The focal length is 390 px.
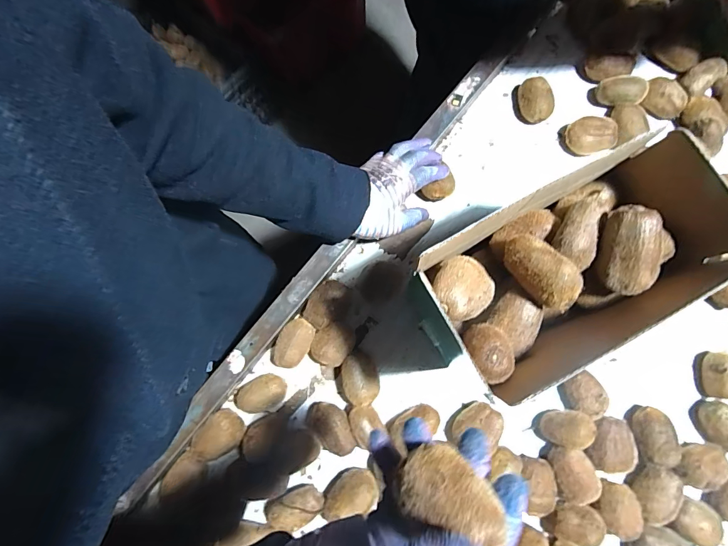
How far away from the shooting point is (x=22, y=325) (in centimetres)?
18.1

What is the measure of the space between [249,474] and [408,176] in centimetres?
41.5

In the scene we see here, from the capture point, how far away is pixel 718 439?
0.442 meters

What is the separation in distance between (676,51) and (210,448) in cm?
83.2

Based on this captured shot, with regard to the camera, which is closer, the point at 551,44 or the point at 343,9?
the point at 551,44

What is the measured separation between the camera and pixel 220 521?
474 mm

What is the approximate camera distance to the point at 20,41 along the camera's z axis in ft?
0.583

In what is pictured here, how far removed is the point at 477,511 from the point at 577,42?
2.175 feet

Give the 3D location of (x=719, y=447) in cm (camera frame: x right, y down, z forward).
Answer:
(42.9, 20.9, 44.2)

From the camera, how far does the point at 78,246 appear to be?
0.658ft

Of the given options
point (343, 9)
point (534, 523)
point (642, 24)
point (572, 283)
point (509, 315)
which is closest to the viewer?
point (572, 283)

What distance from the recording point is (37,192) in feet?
0.597

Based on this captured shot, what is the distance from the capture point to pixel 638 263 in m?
0.309

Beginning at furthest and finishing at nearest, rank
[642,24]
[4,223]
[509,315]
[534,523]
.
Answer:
[642,24] > [534,523] > [509,315] > [4,223]

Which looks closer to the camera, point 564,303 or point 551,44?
point 564,303

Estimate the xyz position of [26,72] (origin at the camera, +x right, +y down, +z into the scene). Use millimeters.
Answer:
(-150, -90, 183)

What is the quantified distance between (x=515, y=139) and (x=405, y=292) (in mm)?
285

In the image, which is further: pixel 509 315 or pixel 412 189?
pixel 412 189

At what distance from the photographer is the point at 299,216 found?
0.450 meters

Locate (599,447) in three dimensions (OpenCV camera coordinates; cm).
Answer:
(28.2, 20.7, 44.8)

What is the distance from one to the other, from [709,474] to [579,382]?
17.2cm

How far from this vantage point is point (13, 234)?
17.5 cm

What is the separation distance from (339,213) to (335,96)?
0.880 meters
